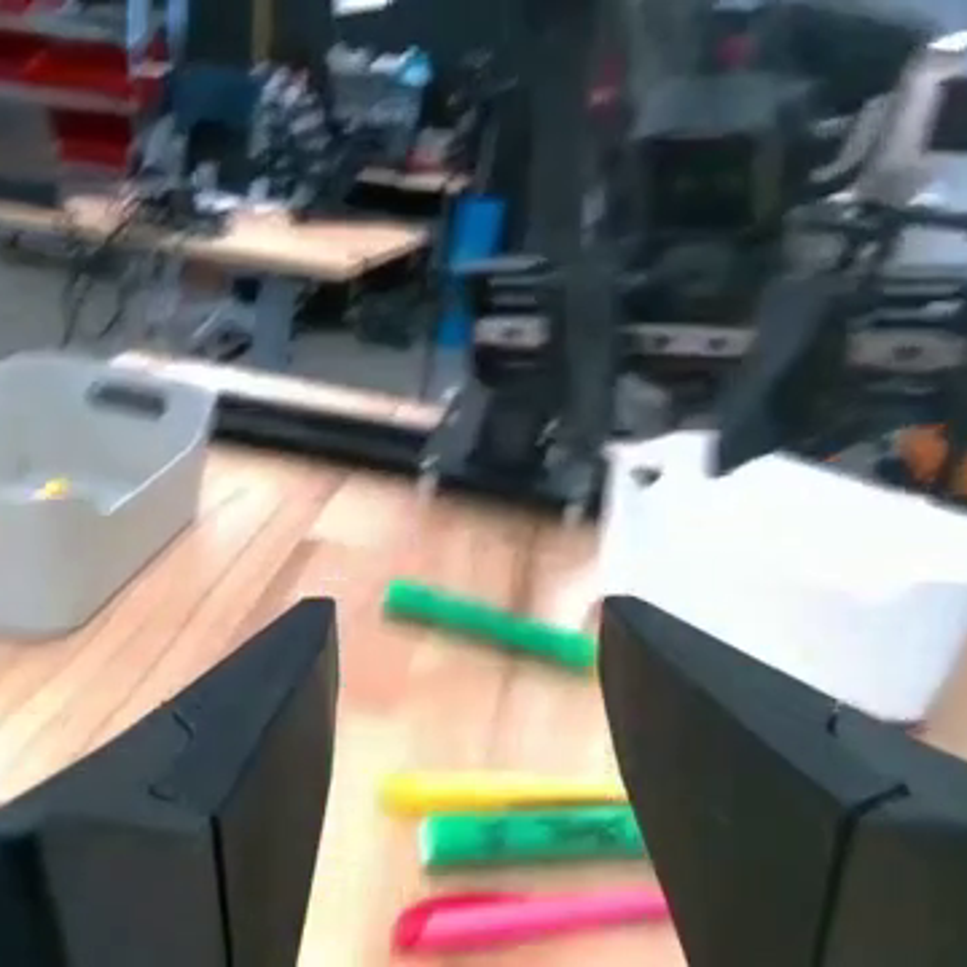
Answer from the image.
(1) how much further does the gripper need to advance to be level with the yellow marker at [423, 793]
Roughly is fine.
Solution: Still 19 cm.
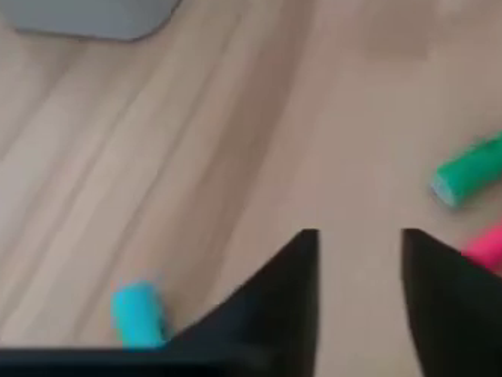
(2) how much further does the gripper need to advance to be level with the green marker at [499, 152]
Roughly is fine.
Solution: Still 10 cm.
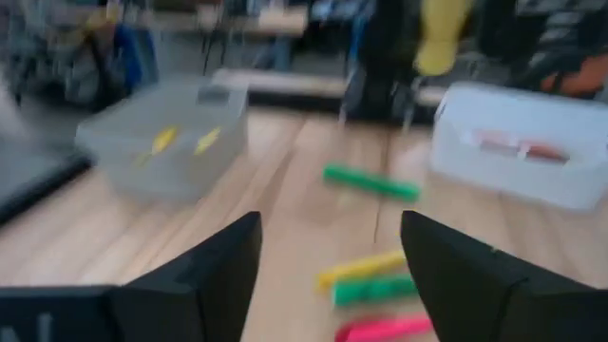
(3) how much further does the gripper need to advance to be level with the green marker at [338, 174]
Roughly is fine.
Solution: Still 27 cm.
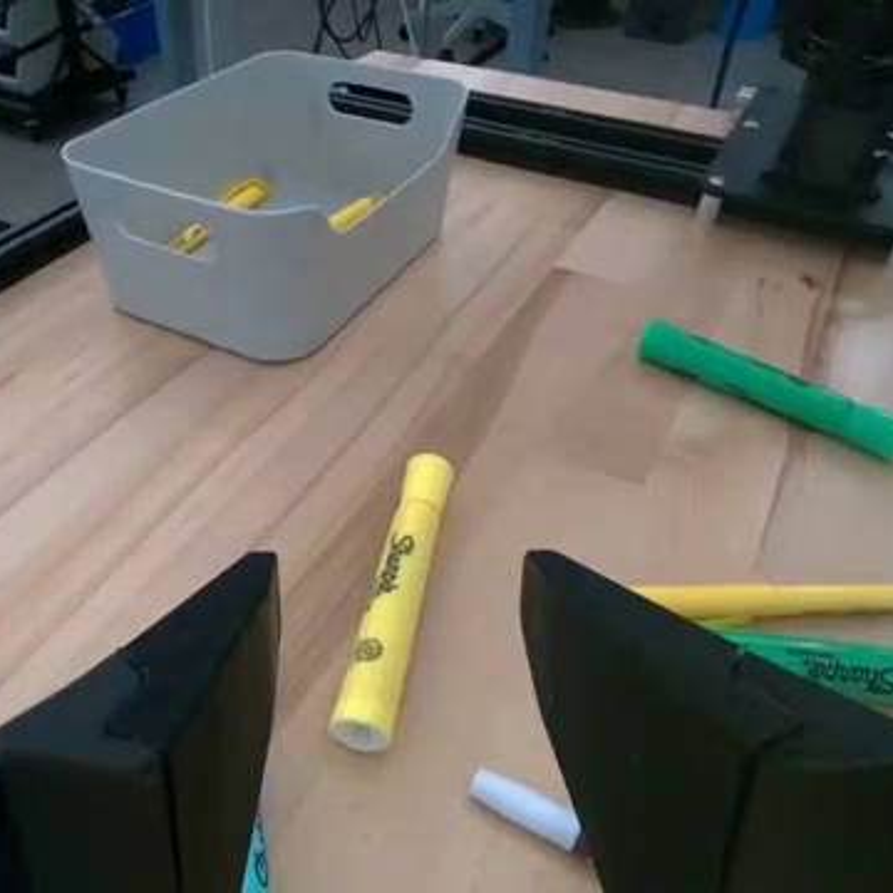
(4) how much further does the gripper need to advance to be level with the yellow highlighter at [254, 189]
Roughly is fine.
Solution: Still 44 cm.
